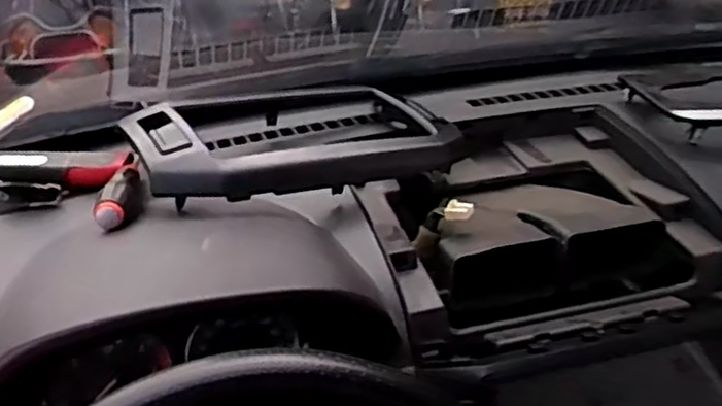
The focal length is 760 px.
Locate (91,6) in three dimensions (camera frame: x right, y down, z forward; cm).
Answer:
(-90.7, -66.0, 246.4)

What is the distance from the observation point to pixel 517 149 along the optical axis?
2.912ft

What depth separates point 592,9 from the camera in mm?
1031

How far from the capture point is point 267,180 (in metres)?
0.653

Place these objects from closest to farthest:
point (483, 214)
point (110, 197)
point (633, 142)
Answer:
point (110, 197), point (483, 214), point (633, 142)

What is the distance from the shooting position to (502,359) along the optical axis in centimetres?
65.8

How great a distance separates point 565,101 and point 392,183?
0.262m

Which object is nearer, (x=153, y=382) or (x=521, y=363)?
(x=153, y=382)

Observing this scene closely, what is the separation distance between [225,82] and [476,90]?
31.5cm

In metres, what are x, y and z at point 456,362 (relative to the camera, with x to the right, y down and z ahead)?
(0.077, 0.130, 0.648)

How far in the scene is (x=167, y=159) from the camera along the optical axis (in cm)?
65.0

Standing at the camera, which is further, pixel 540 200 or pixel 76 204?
pixel 540 200

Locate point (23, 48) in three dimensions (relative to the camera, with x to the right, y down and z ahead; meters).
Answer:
(-1.184, -0.540, 2.551)

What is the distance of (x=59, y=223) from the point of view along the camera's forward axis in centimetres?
68.0

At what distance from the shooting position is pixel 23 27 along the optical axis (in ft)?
8.361

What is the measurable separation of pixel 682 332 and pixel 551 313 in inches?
4.15

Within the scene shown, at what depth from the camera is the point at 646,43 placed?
41.88 inches

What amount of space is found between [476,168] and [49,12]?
7.031ft

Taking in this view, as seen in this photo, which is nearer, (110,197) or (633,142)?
(110,197)

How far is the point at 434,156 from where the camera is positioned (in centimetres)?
74.4

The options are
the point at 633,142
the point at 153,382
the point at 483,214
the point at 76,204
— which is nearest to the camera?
the point at 153,382

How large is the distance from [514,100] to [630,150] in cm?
14.7

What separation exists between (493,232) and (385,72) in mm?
300
